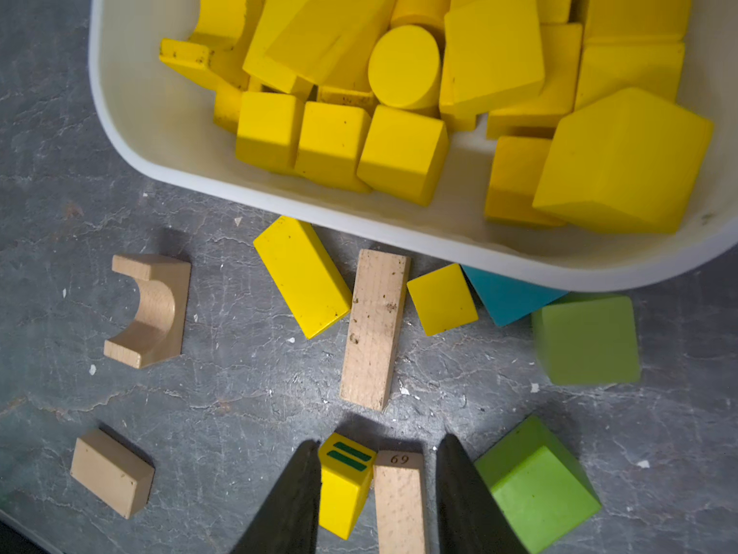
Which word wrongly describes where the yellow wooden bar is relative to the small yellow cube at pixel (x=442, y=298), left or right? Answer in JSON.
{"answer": "right"}
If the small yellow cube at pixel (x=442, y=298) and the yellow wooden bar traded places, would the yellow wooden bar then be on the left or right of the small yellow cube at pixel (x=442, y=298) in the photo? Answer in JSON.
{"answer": "right"}
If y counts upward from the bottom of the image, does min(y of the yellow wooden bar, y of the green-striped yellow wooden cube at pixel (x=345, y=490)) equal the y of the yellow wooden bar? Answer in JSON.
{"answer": "no"}
